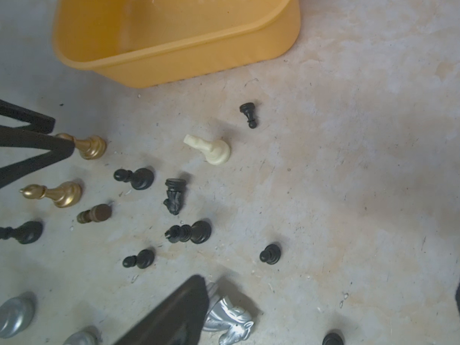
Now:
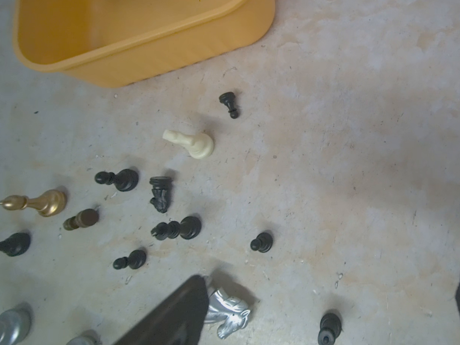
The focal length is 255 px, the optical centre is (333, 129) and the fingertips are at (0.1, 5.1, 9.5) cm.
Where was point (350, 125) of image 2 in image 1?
[365, 146]
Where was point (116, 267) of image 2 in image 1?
[125, 265]
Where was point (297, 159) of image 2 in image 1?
[311, 174]
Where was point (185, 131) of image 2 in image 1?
[204, 137]
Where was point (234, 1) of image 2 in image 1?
[265, 18]
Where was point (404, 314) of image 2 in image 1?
[407, 341]
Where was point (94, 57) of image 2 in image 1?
[126, 59]
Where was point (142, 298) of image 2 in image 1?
[146, 299]
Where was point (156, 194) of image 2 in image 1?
[170, 195]
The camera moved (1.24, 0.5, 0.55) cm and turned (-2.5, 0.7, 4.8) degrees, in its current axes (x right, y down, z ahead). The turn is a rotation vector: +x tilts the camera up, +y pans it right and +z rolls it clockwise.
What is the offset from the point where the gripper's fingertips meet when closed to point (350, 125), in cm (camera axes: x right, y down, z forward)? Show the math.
Match in image 1: (365, 146)
Lens distortion: small
With the camera's turn undone = (365, 146) rotated by (2.5, -0.7, -4.8) degrees = (363, 132)
Disparity in x = 363 - 350 = 13 px
Pixels from centre = 363 - 333 = 30 px
Depth = (focal length · move right - pixels from centre · move ahead) / disparity = (255 · 1.24 - 30 · 0.55) / 13 = (316.2 - 16.5) / 13 = 299.7 / 13 = 23.1 cm
Right of the camera = (x - centre x) · depth / focal length = (350 - 333) · 23.1 / 255 = 1.5 cm
Down from the camera = (y - centre y) · depth / focal length = (125 - 129) · 23.1 / 255 = -0.4 cm
From the fingertips = (right, down, depth) - fingertips = (1.5, -0.4, 23.1) - (0.1, 5.1, 9.5) = (1.4, -5.5, 13.6) cm
Between the fingers? no
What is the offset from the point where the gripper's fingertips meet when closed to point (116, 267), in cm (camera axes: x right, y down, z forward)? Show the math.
Match in image 1: (125, 265)
Lens distortion: small
With the camera's turn undone = (125, 265) rotated by (2.5, -0.7, -4.8) degrees = (136, 269)
Disparity in x = 136 - 116 = 20 px
Pixels from centre = 136 - 333 = -197 px
Depth = (focal length · move right - pixels from centre · move ahead) / disparity = (255 · 1.24 - (-197) · 0.55) / 20 = (316.2 - (-108.35)) / 20 = 424.55 / 20 = 21.2 cm
Right of the camera ≈ -18.1 cm
Down from the camera ≈ 10.7 cm
From the fingertips = (right, down, depth) - fingertips = (-18.1, 10.7, 21.2) - (0.1, 5.1, 9.5) = (-18.2, 5.6, 11.7) cm
Between the fingers? no
